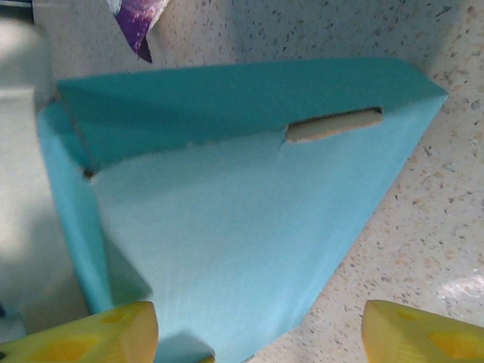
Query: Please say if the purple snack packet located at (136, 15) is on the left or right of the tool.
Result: Left.
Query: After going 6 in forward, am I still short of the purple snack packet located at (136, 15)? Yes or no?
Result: Yes.
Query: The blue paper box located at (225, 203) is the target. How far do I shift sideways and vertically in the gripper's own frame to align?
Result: Left by 0.9 cm; up by 3.4 cm.
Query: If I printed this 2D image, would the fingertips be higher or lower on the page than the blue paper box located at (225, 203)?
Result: Lower.
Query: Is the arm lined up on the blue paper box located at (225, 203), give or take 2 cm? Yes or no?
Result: No.
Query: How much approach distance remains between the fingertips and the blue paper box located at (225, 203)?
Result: About 0.7 cm.
